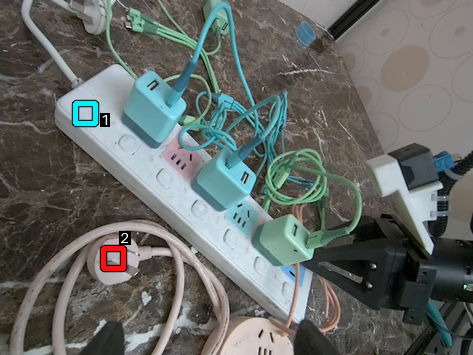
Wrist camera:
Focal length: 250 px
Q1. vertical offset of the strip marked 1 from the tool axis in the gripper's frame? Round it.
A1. 2 inches up

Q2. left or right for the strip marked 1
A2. Left

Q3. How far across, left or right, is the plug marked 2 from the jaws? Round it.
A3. 3 inches left

